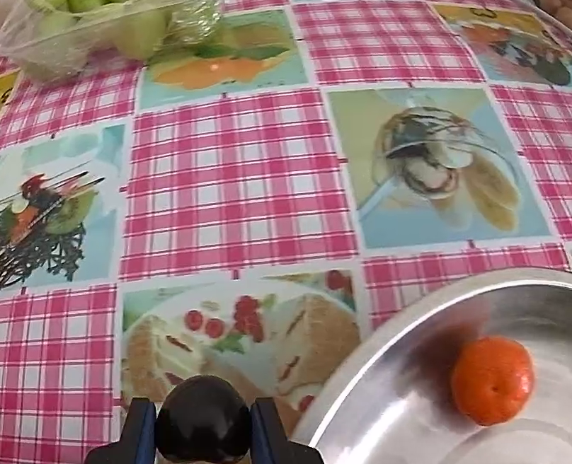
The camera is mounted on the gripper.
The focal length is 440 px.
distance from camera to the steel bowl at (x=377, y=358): 15.4 cm
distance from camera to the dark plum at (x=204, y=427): 10.3 cm
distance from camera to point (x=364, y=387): 15.4 cm
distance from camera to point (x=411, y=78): 27.7 cm
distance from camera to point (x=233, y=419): 10.7 cm
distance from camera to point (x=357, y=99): 26.8 cm
